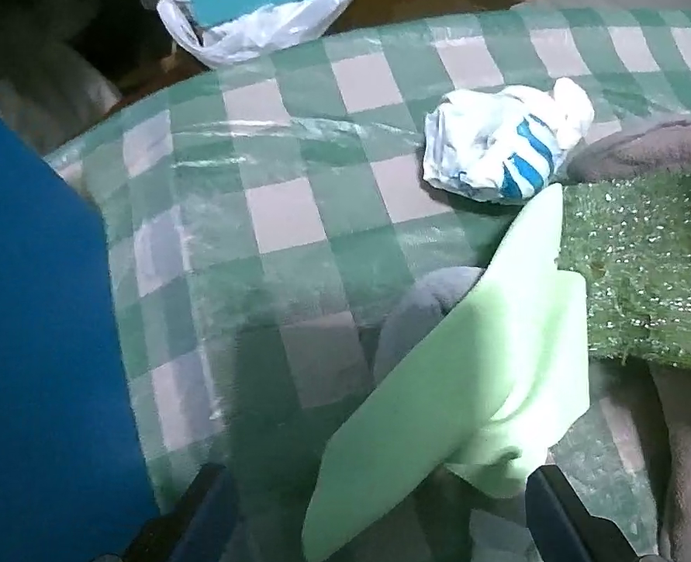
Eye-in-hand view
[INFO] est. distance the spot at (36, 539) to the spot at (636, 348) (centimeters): 20
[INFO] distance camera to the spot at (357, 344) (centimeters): 19
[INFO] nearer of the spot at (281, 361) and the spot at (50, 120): spot at (281, 361)
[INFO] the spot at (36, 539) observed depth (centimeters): 9
